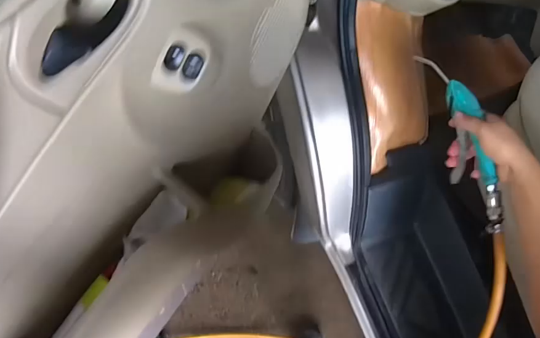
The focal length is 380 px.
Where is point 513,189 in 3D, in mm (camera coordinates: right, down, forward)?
(283, 23, 377)

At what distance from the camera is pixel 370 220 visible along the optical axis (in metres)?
0.936

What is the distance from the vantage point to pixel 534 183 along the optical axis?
34.1 cm

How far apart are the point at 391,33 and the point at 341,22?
142 mm

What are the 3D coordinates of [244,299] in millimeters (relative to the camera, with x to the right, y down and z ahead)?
(-98, 473, 1332)

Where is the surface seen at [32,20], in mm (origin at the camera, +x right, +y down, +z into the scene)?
(-193, -118, 244)

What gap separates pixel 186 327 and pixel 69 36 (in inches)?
48.46

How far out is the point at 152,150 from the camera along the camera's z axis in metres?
0.462

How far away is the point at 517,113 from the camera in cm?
54.8

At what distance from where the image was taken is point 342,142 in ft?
2.734

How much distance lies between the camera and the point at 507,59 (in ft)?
3.247

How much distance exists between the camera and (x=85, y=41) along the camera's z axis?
30.2cm

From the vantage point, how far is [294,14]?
60.9 centimetres

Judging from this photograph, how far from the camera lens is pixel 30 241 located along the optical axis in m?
0.341

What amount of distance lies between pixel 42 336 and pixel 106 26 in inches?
15.30
